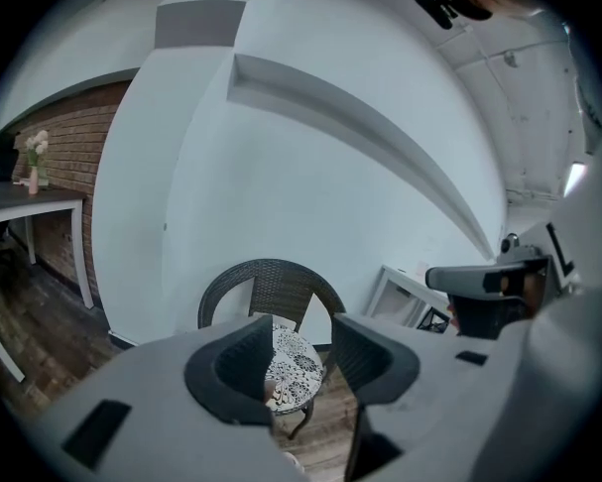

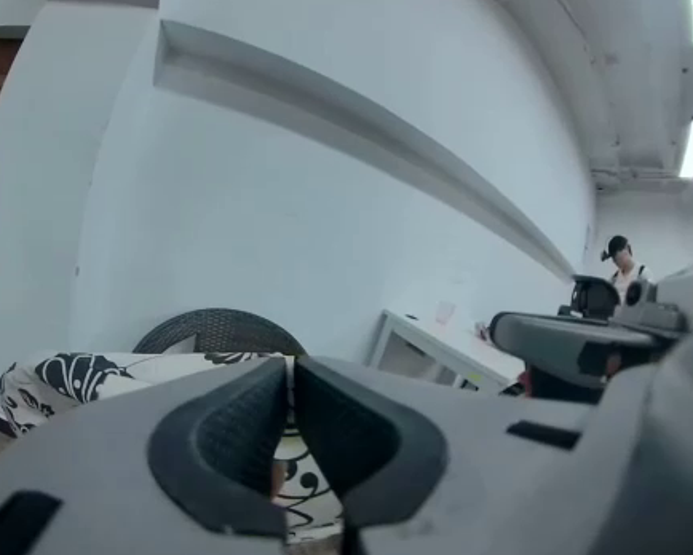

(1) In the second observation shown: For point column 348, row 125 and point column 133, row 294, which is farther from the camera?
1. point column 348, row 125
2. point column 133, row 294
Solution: 1
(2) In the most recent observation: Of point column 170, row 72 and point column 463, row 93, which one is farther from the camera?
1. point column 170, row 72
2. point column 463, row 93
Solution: 2
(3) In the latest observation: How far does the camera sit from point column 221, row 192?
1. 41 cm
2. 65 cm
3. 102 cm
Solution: 2
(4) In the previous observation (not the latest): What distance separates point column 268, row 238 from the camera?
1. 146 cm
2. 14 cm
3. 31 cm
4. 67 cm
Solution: 4
